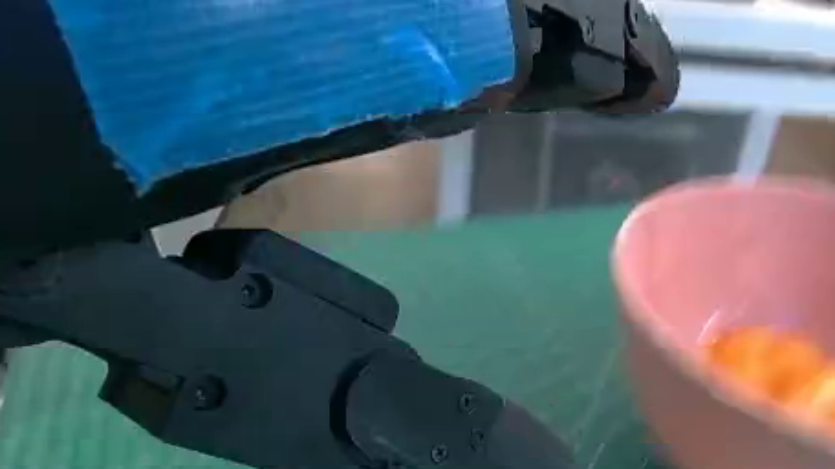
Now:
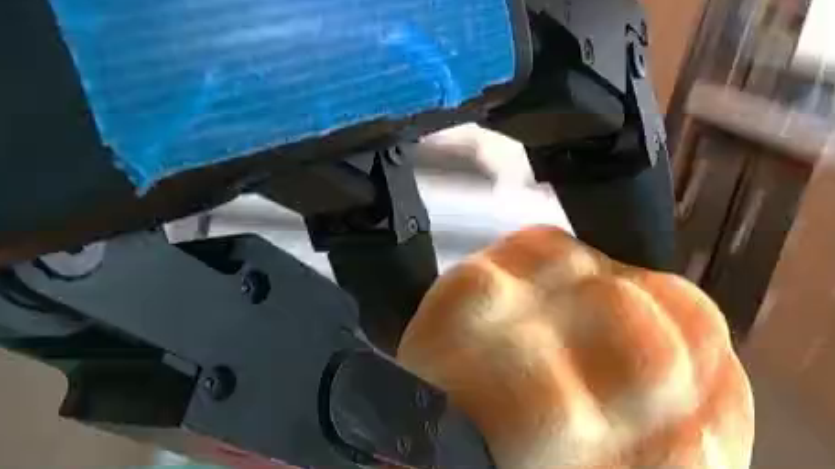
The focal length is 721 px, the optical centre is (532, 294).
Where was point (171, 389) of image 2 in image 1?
on the gripper
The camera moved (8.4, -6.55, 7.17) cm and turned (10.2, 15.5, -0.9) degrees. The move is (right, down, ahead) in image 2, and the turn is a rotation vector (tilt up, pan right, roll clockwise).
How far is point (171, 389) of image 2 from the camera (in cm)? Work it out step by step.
Same point in image 1: it moves with the camera, so can't triangulate
Estimated depth ≈ 7.7 cm
